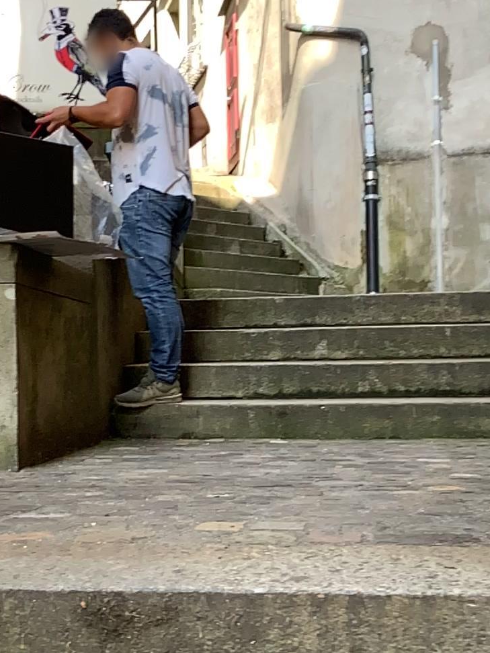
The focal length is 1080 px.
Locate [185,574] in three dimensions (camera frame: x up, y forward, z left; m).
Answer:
(-0.35, 1.50, 0.08)

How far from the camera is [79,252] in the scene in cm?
325

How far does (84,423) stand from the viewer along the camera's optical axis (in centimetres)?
382

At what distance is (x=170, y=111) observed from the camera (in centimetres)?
445

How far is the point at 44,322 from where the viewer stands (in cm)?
326

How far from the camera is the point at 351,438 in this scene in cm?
387

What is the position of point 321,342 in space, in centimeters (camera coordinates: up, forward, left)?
(-7, 479, -34)

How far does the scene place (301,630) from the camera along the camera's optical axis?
4.71ft

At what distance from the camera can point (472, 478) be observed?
8.35 ft

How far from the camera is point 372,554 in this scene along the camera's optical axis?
1606 millimetres

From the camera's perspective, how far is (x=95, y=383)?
4026 mm
